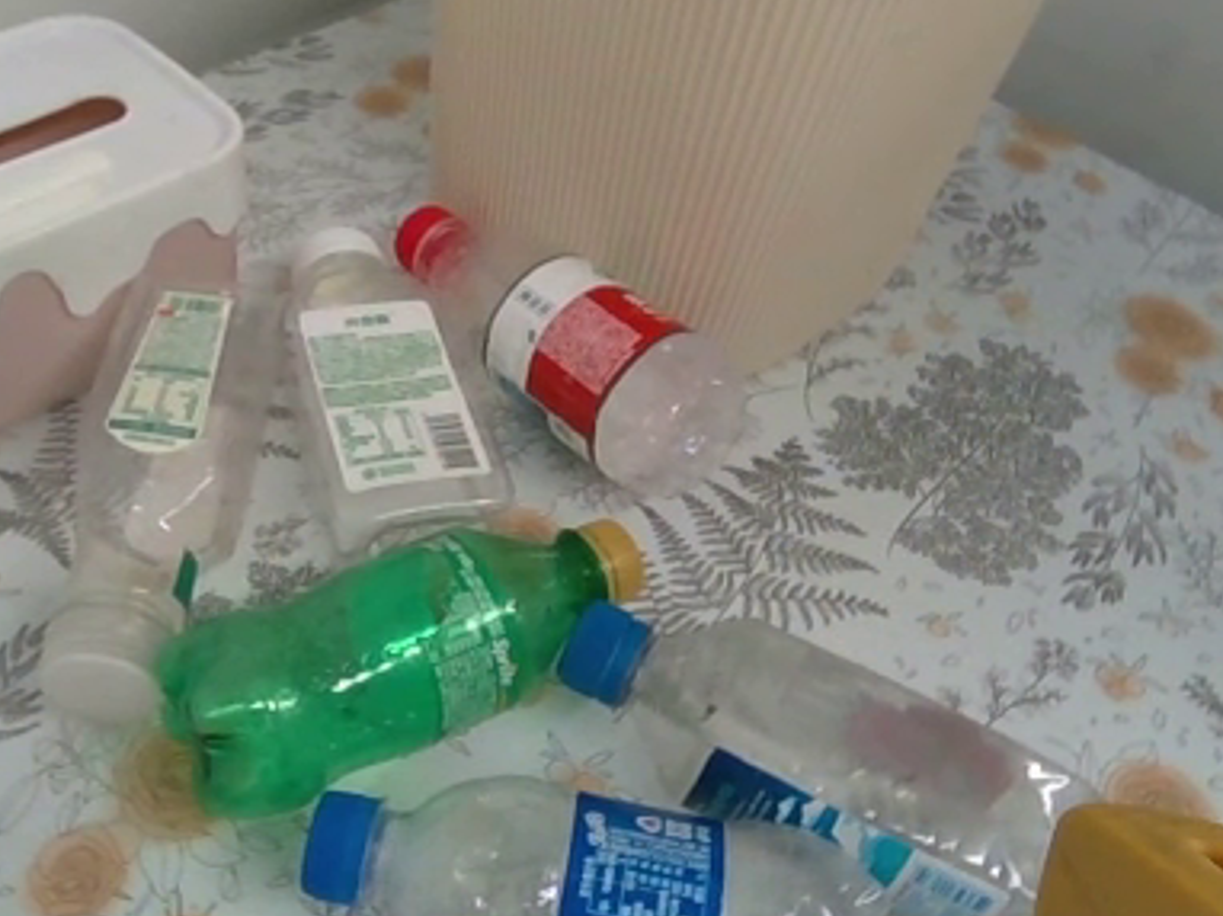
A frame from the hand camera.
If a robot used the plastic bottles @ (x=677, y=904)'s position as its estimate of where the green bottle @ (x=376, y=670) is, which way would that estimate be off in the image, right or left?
Right.
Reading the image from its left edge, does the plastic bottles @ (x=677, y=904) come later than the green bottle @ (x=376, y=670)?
Yes.
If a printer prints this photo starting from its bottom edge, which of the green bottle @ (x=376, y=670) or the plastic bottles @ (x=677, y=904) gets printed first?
The plastic bottles.
